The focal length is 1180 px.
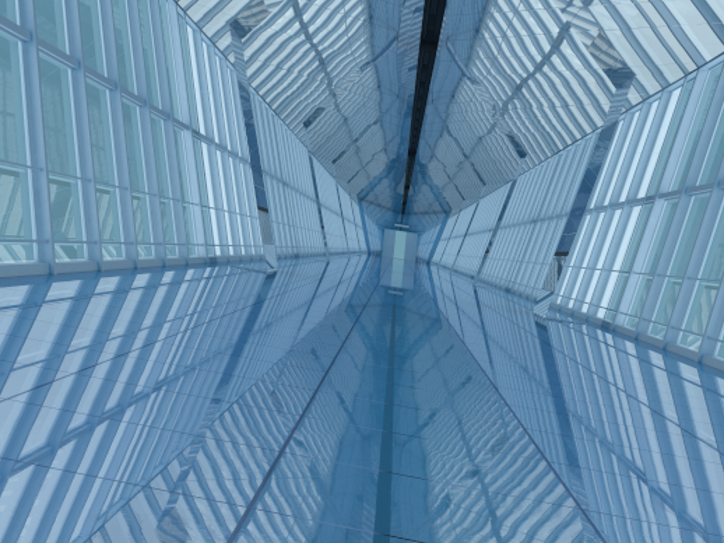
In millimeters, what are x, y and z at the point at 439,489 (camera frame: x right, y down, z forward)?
(239, 656, 4505)

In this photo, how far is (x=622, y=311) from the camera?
21878 mm

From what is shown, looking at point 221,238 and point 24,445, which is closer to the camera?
point 24,445

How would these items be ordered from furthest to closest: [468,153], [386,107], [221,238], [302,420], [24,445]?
1. [468,153]
2. [386,107]
3. [221,238]
4. [302,420]
5. [24,445]

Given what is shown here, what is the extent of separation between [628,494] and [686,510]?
0.68 feet

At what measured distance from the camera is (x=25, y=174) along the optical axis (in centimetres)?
2699

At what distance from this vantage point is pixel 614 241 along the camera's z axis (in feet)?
73.3

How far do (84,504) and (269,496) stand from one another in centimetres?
68

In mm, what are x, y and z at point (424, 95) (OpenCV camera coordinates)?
(1322, -3366, 24753)

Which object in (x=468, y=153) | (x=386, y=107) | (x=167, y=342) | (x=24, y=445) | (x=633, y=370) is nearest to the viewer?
(x=24, y=445)

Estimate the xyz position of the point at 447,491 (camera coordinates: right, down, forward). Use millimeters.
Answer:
(264, 660, 4483)

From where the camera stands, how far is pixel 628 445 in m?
6.59

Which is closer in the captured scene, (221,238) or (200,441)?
(200,441)

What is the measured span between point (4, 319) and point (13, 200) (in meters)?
20.4

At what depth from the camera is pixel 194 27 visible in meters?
22.5

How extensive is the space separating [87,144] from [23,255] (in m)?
13.3

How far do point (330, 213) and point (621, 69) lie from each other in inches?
1571

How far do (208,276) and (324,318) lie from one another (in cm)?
508

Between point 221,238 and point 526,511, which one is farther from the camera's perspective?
point 221,238

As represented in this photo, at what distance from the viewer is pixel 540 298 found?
23983 millimetres

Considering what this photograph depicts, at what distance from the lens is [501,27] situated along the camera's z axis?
16278 millimetres

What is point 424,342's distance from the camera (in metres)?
11.4

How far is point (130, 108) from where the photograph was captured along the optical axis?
3066 centimetres
